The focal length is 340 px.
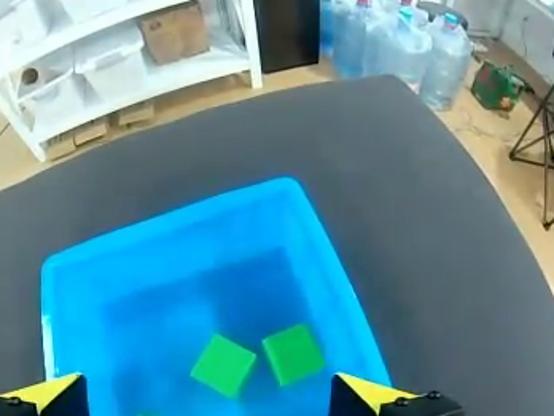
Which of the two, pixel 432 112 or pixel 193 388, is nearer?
pixel 193 388

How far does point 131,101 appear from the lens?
1338mm

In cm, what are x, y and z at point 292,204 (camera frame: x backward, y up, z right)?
(-19.8, 0.2, 0.9)

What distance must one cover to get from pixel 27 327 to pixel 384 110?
0.413 meters

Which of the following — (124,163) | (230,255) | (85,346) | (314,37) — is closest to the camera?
(85,346)

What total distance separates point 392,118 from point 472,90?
161.0 cm

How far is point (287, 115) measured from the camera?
0.346 m

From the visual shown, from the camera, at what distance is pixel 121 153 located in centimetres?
32.4

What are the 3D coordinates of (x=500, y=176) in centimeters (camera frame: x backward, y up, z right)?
(-123.5, 18.0, 98.2)

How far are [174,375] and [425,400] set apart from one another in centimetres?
17.5

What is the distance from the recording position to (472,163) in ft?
1.022

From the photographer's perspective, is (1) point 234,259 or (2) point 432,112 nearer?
(1) point 234,259

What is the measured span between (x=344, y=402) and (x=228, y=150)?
26.3 centimetres

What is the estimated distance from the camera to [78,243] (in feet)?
0.866

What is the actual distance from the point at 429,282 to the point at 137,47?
136.1 cm

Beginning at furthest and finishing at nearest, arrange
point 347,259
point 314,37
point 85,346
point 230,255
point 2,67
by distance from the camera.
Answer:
1. point 314,37
2. point 2,67
3. point 347,259
4. point 230,255
5. point 85,346

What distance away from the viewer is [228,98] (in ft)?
4.972

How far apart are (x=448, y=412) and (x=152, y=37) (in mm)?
1582

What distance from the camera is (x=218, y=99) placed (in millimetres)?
1512

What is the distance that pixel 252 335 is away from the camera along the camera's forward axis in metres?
0.214

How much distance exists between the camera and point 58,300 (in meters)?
0.168

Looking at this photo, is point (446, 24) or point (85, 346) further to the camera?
point (446, 24)

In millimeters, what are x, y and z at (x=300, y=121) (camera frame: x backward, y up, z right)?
(-340, 89, 25)
